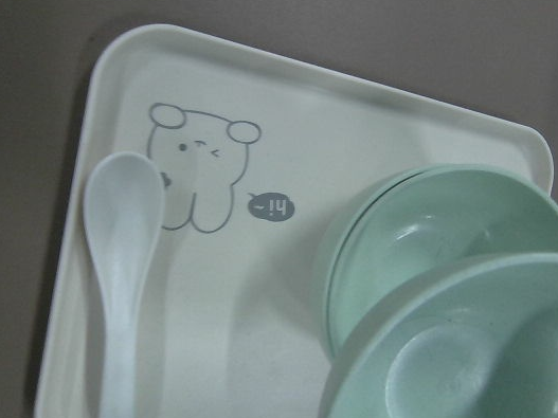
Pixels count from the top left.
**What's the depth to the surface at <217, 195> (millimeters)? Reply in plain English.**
The estimated depth of the surface at <217, 195> from the camera is 265 mm.

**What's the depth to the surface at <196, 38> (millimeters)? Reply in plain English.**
The estimated depth of the surface at <196, 38> from the camera is 246 mm.

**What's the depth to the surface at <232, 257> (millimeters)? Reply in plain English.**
The estimated depth of the surface at <232, 257> from the camera is 271 mm.

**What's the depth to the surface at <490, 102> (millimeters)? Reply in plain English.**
The estimated depth of the surface at <490, 102> from the camera is 334 mm.

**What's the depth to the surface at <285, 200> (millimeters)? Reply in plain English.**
The estimated depth of the surface at <285, 200> from the camera is 280 mm.

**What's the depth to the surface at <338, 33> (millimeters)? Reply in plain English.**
The estimated depth of the surface at <338, 33> from the camera is 284 mm.

